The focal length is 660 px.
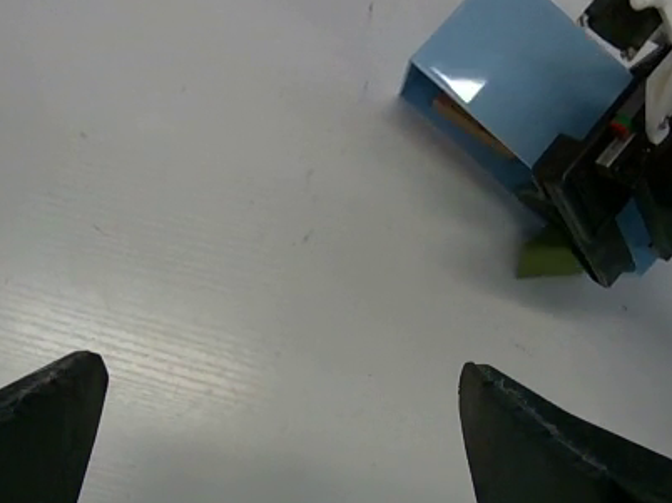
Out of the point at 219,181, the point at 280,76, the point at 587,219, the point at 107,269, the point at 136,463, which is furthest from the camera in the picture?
the point at 280,76

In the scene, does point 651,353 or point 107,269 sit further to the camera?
point 651,353

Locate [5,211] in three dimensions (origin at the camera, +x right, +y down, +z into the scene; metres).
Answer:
(-0.180, -0.022, 0.350)

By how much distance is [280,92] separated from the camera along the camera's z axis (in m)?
0.402

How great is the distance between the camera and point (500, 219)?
1.354ft

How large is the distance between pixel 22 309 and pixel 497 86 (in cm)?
27.5

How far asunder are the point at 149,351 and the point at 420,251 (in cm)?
16.7

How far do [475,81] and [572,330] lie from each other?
0.164 meters

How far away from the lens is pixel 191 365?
0.351 meters

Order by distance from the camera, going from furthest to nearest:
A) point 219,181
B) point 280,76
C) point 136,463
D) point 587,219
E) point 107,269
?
point 280,76 → point 219,181 → point 107,269 → point 136,463 → point 587,219

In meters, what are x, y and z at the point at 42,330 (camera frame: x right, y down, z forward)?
(-0.156, 0.042, 0.339)

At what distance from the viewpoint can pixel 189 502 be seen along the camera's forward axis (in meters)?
0.333

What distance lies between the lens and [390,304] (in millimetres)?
384

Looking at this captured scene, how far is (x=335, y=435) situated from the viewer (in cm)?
35.8

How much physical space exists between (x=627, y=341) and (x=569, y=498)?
358mm

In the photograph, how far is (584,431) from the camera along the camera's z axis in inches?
3.92

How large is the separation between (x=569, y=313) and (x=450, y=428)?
0.347 feet

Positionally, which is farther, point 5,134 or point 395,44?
point 395,44

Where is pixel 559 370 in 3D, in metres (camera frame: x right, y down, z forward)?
(0.134, 0.072, 0.397)

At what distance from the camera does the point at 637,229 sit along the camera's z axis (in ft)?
1.054

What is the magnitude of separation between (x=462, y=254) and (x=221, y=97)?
172 mm

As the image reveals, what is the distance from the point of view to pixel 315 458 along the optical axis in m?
0.353

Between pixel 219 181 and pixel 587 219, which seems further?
pixel 219 181
